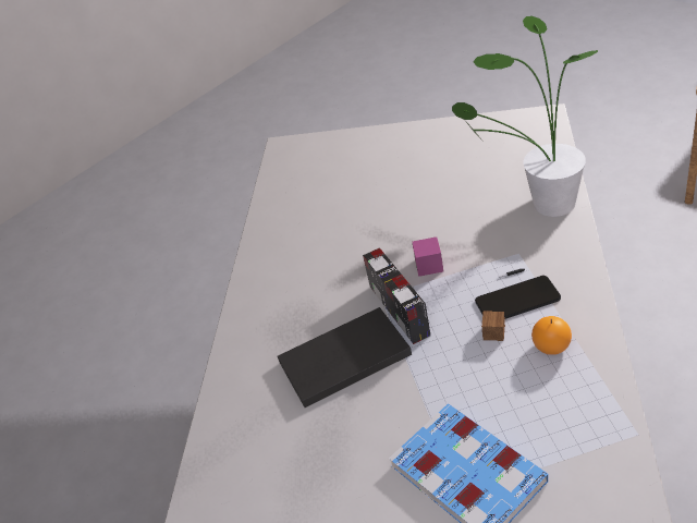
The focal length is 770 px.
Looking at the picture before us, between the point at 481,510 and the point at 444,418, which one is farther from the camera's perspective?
the point at 444,418

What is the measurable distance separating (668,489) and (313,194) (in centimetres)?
117.2

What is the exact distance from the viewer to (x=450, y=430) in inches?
49.53

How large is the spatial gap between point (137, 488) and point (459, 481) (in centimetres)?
137.2

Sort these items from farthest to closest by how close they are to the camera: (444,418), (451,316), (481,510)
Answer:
(451,316), (444,418), (481,510)

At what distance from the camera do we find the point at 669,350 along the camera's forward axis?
227.5 cm

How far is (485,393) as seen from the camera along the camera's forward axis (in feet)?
4.35

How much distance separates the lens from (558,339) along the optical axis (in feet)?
4.33

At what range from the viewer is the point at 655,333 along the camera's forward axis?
233.0 cm

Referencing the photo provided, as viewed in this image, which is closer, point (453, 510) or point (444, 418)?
point (453, 510)

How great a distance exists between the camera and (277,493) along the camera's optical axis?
1.26m

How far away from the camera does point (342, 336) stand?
1.46 meters

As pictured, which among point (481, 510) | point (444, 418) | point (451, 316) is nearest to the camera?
point (481, 510)

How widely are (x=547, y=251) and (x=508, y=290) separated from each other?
14.2 centimetres

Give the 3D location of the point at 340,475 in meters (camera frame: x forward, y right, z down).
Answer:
(1.261, -0.013, 0.348)

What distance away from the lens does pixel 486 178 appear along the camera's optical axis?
1.78 m

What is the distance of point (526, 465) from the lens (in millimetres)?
1185

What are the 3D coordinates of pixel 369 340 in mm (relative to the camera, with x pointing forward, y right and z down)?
(1440, 40, 147)

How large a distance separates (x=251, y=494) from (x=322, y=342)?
316 millimetres

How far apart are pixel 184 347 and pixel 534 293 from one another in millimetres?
1526

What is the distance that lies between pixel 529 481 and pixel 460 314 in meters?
0.39

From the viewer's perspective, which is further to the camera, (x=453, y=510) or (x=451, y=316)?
(x=451, y=316)

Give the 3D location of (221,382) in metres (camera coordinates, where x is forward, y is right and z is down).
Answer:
(1.460, -0.238, 0.228)
